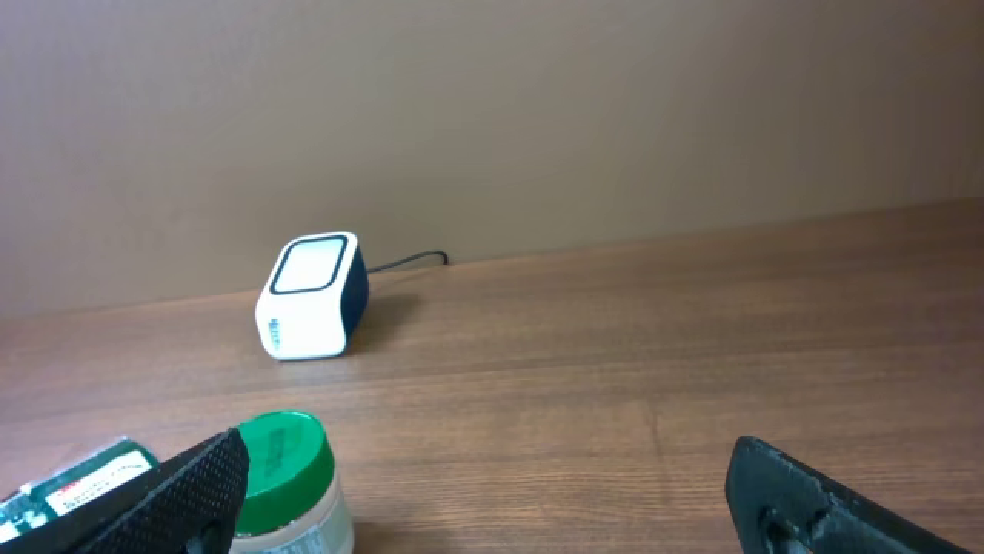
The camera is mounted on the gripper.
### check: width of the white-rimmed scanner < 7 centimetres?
No

